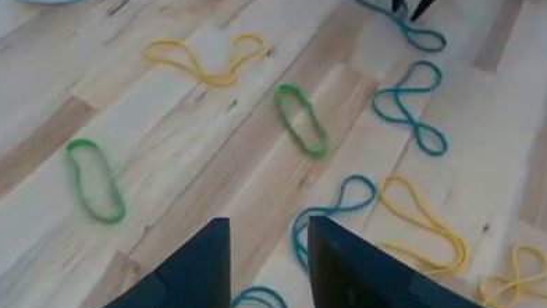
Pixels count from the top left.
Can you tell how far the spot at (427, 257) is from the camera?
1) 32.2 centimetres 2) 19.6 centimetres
1)

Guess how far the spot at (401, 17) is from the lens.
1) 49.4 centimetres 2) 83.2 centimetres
1)

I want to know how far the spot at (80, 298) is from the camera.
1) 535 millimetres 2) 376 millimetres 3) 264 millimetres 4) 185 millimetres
3)

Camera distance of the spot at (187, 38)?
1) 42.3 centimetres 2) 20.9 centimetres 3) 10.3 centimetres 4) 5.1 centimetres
1)

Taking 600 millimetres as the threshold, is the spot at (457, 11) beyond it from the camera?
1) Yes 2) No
2)

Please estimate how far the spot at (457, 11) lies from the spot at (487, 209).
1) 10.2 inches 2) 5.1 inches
1)

